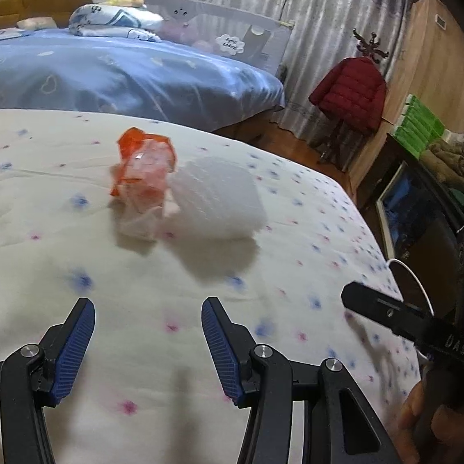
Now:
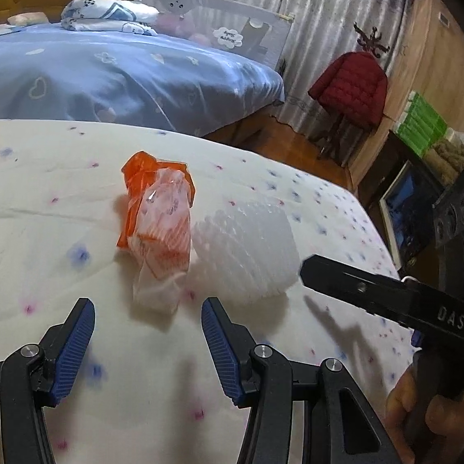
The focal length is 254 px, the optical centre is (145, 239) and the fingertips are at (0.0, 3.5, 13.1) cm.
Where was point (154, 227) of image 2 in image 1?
[137, 172]
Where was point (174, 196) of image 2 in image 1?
[156, 156]
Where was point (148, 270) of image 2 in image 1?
[132, 207]
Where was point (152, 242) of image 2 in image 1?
[135, 182]
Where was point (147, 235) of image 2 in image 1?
[131, 178]
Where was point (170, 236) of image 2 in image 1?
[149, 176]
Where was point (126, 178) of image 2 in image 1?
[120, 147]
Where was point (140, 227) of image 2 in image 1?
[127, 174]
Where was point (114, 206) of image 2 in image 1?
[110, 171]
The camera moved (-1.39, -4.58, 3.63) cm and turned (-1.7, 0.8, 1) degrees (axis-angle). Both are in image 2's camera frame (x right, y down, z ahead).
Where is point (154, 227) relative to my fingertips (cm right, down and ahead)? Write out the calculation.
In image 1: (137, 172)
Lens distortion: small
Without the rotation = (137, 172) rotated by (1.7, -0.8, -1) degrees = (132, 164)
Shift in y = 164 − 227 = -63 px
Pixels from centre = 164 − 239 = -75 px
Depth = (focal length × move down − pixels from centre × move ahead) / shift = (254 × (-4.58) − (-75) × 3.63) / (-63) = (-1163.32 − (-272.25)) / (-63) = -891.07 / (-63) = 14.1 cm
Right of the camera = (x − centre x) × depth / focal length = (154 − 145) × 14.1 / 254 = 0.5 cm
Down from the camera = (y − centre y) × depth / focal length = (227 − 239) × 14.1 / 254 = -0.7 cm
Offset = (right, down, depth) − fingertips = (0.5, -0.7, 14.1) − (0.0, 3.5, 13.1) = (0.5, -4.2, 1.0) cm
Between the fingers? no
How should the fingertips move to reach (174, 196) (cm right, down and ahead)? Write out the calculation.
In image 1: (156, 156)
Lens distortion: small
Without the rotation = (156, 156) rotated by (1.7, -0.8, -1) degrees = (151, 147)
Shift in y = 147 − 196 = -49 px
Pixels from centre = 147 − 239 = -92 px
Depth = (focal length × move down − pixels from centre × move ahead) / shift = (254 × (-4.58) − (-92) × 3.63) / (-49) = (-1163.32 − (-333.96)) / (-49) = -829.36 / (-49) = 16.9 cm
Right of the camera = (x − centre x) × depth / focal length = (174 − 145) × 16.9 / 254 = 1.9 cm
Down from the camera = (y − centre y) × depth / focal length = (196 − 239) × 16.9 / 254 = -2.9 cm
Offset = (right, down, depth) − fingertips = (1.9, -2.9, 16.9) − (0.0, 3.5, 13.1) = (1.9, -6.4, 3.8) cm
Between the fingers? no
